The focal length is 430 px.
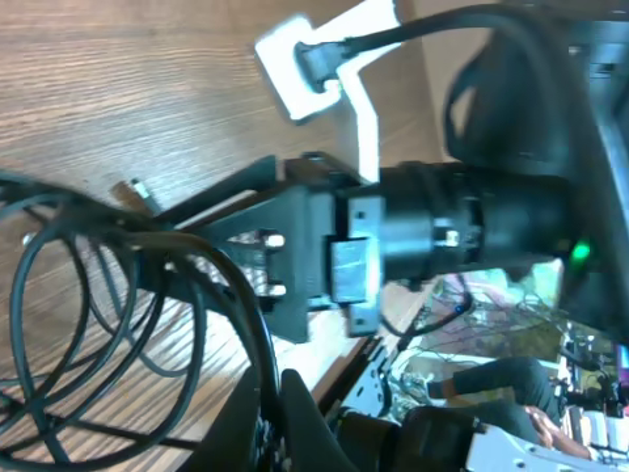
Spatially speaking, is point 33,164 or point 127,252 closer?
point 127,252

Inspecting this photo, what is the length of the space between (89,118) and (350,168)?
0.649 feet

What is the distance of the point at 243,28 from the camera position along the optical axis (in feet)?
1.308

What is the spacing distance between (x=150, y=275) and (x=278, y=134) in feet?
0.960

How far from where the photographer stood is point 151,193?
1.019 ft

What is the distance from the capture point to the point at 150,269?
0.550 ft

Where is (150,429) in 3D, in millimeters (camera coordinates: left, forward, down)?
(122, 303, 143)

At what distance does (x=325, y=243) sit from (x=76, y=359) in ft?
0.656

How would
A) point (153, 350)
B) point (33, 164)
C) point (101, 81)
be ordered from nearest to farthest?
point (33, 164), point (101, 81), point (153, 350)

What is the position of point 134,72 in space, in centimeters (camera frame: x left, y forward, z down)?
(13.3, 30.3, -12.1)

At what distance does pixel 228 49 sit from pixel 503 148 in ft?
0.940

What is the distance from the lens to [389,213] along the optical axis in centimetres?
18.6

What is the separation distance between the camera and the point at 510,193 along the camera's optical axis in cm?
19.5

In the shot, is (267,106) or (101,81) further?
(267,106)

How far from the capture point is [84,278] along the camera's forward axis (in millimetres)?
255

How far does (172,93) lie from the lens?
33.0 cm

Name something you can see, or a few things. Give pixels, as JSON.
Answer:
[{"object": "black cable strand", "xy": [249, 327]}]

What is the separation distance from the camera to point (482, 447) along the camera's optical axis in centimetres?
36.0
